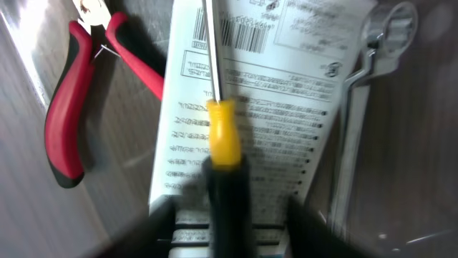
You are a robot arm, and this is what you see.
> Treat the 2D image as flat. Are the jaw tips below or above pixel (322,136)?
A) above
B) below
B
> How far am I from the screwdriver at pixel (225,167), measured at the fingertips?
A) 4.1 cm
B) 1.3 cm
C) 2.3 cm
C
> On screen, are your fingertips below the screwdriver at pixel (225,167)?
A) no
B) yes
B
